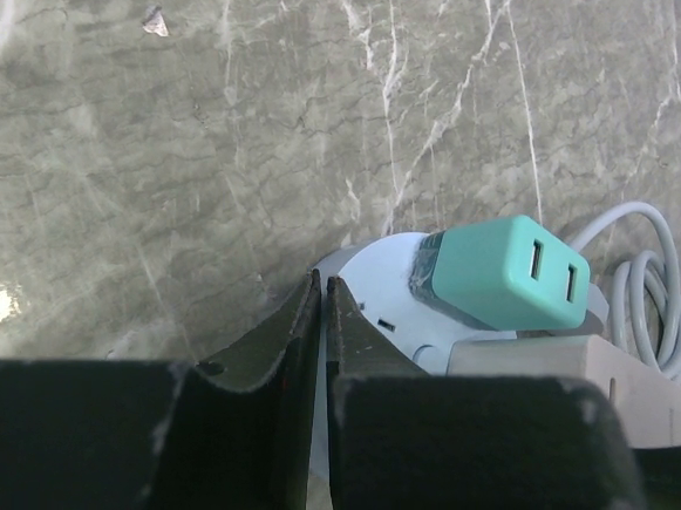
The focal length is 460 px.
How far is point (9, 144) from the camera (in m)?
0.140
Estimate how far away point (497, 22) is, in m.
0.279
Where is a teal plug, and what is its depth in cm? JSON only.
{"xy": [504, 274], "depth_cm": 12.3}
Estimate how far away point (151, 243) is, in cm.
15.5
